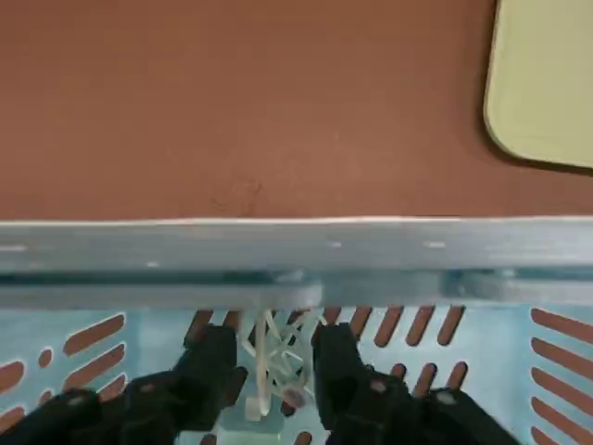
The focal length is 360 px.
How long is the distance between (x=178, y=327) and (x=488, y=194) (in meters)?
0.232

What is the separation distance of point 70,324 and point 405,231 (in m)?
0.175

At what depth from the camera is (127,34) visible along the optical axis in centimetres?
23.9

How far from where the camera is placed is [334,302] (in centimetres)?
8.4

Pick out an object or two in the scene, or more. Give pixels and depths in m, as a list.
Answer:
- charger [277,367]: 0.242 m
- blue basket [296,242]: 0.069 m

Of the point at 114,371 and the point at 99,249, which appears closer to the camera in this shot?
the point at 99,249

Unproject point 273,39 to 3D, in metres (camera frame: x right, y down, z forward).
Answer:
(-0.017, -0.127, 0.242)

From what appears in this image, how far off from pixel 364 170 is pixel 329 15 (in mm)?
108

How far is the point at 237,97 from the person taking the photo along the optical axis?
0.793ft

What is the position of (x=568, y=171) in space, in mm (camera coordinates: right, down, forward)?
(187, -38, 247)

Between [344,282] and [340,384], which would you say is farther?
[340,384]

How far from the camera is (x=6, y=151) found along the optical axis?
0.239 metres

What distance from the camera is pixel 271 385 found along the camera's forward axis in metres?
0.244

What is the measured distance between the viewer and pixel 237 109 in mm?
242

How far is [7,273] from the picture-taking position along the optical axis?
0.069m

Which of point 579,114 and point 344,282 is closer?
point 344,282

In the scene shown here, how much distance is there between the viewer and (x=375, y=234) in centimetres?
6.9

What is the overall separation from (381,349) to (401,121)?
0.158 metres
